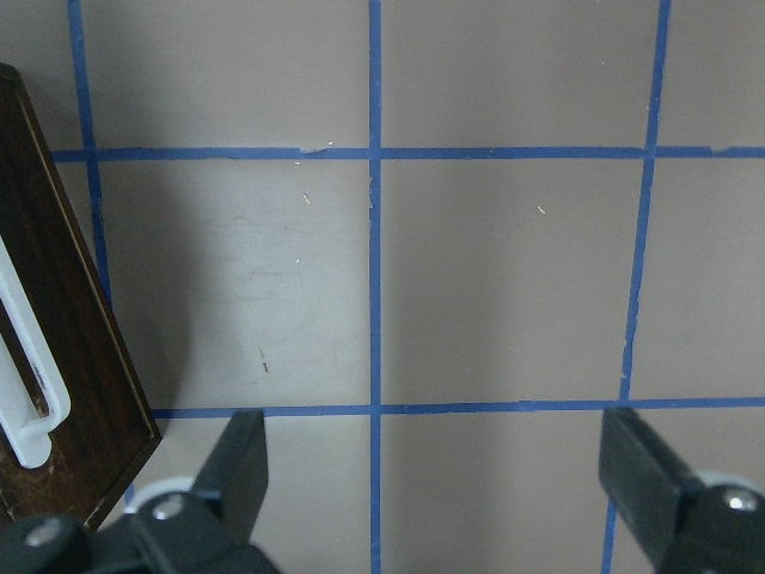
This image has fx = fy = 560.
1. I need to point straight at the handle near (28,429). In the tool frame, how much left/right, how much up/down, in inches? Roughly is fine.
left: 9 in, down: 3 in
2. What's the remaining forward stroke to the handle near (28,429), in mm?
163 mm
